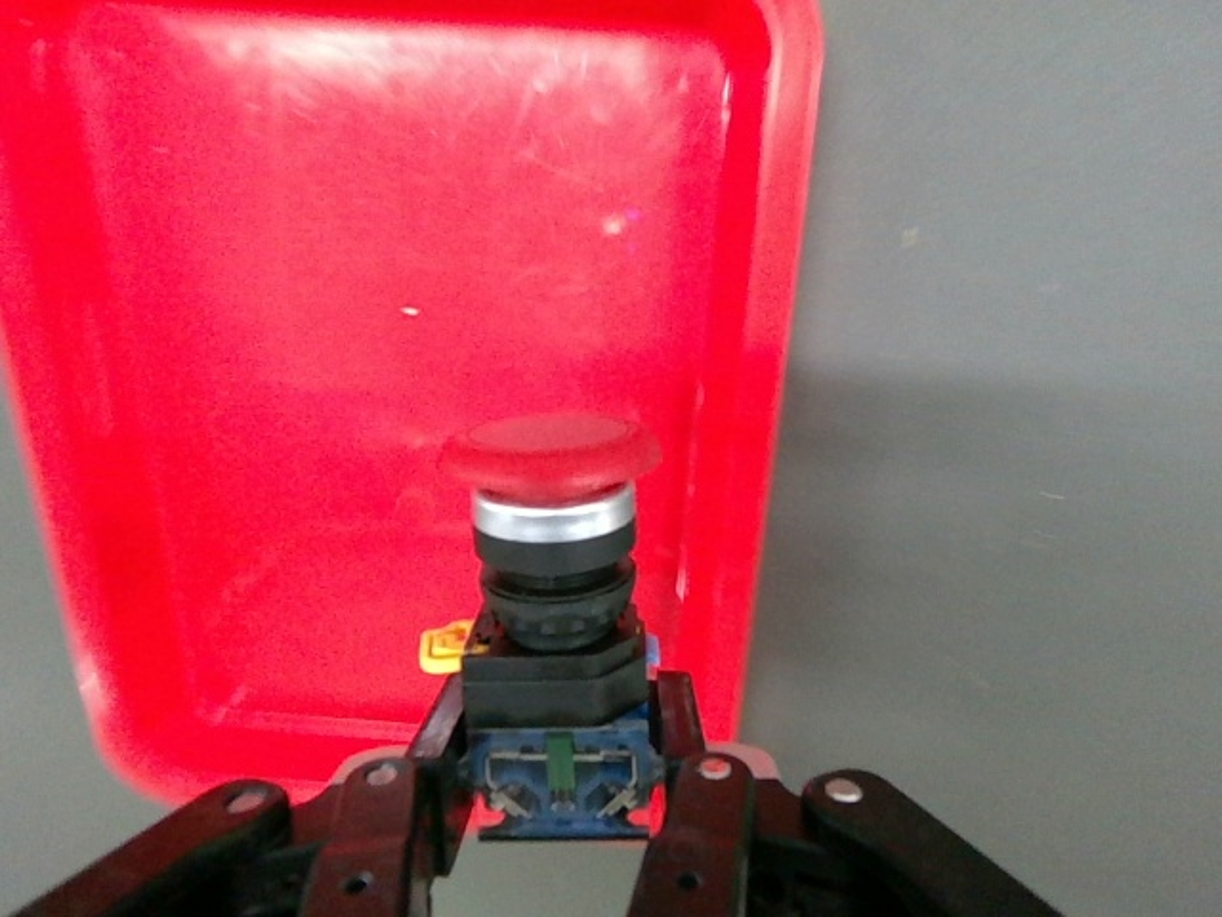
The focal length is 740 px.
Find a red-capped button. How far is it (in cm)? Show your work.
Position in the image: (541, 459)
Opposite edges: (442, 469), (659, 449)
Apparent size = √((659 - 442)² + (469 - 449)²) = 218 px
Physical size ≈ 3.9 cm
Distance from the camera = focal length · physical size / apparent size = 740 · 3.9 / 218 = 13.2 cm
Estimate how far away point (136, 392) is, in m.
0.285
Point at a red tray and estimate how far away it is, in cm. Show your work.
Position in the image: (312, 237)
Opposite edges: (18, 400), (778, 400)
Apparent size = 778 - 18 = 760 px
Physical size ≈ 27.0 cm
Distance from the camera = focal length · physical size / apparent size = 740 · 27.0 / 760 = 26.3 cm
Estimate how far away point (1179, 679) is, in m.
0.315
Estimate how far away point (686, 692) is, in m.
0.149
